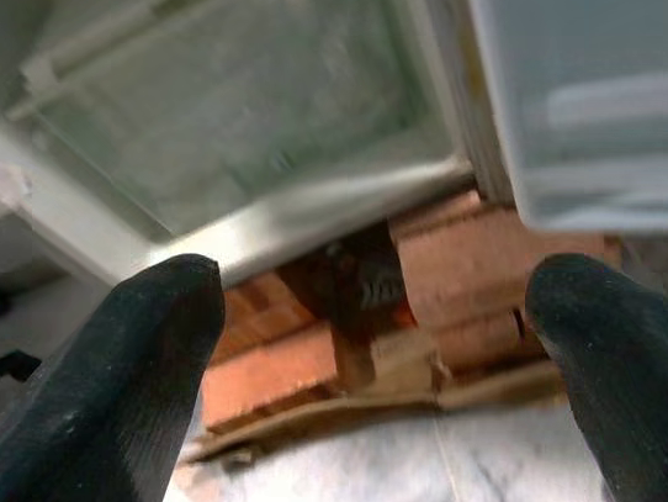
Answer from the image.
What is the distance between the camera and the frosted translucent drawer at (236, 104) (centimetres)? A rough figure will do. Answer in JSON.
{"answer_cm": 55}
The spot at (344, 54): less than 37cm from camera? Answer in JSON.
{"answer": false}
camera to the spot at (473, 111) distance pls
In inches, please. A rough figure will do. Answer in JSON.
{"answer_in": 17}
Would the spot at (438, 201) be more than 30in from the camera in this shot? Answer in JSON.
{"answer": false}
